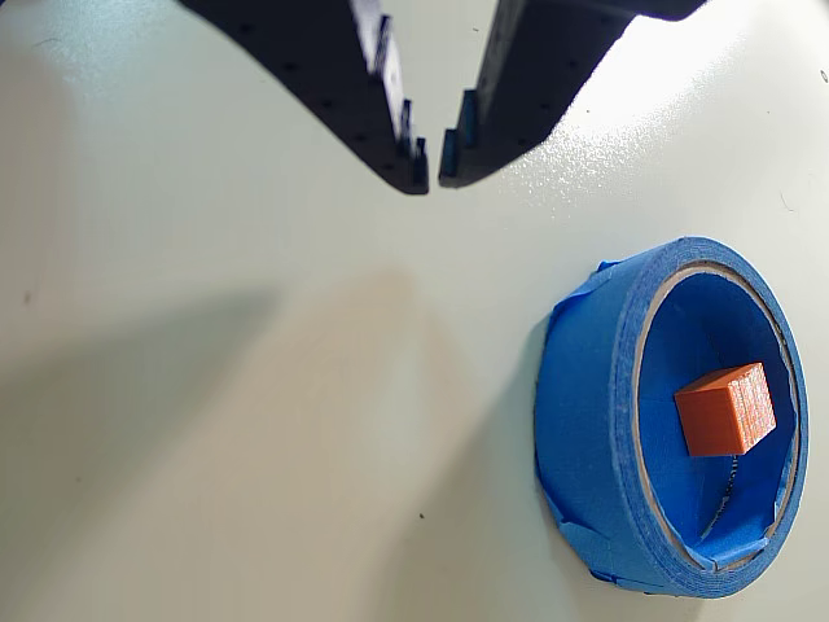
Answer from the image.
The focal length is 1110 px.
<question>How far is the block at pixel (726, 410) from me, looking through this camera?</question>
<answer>17.9 cm</answer>
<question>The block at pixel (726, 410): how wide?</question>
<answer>1.5 cm</answer>
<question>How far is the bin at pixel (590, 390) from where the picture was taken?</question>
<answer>16.1 cm</answer>
